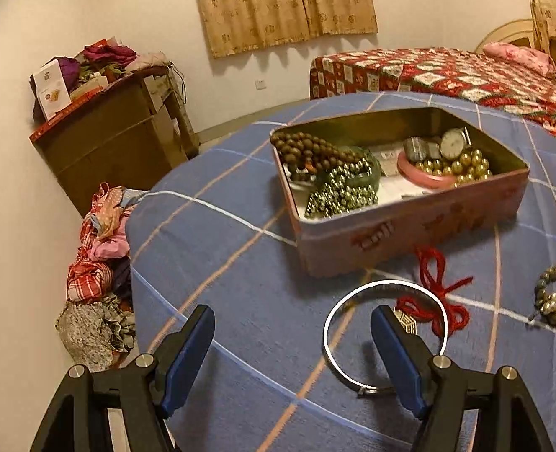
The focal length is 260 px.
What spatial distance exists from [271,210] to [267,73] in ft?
7.150

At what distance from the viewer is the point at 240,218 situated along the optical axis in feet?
0.708

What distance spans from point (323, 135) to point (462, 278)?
0.189 meters

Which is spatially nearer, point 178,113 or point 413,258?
point 413,258

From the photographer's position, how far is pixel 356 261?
15.0 cm

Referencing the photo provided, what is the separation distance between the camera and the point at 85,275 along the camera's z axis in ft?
2.562

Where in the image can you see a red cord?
(436,287)

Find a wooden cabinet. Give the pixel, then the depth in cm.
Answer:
(117, 140), 91.0 cm

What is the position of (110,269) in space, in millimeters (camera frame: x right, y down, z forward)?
(-661, 162, 846)

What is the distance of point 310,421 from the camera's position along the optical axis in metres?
0.091

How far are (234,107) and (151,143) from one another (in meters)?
1.315

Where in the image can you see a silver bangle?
[331, 354]

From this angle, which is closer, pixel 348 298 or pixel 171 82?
pixel 348 298

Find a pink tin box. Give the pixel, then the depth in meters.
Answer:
(410, 226), 0.138 meters

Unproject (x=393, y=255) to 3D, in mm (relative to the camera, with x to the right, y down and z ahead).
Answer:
(74, 19, 153)

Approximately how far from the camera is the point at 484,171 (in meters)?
0.168

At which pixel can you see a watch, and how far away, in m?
(452,144), 0.193 m

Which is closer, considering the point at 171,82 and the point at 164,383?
the point at 164,383

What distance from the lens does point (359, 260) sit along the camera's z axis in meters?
0.151

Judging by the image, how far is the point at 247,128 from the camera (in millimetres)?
373

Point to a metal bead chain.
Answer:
(341, 195)

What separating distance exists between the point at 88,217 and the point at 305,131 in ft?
3.444

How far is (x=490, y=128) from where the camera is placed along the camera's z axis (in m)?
0.262
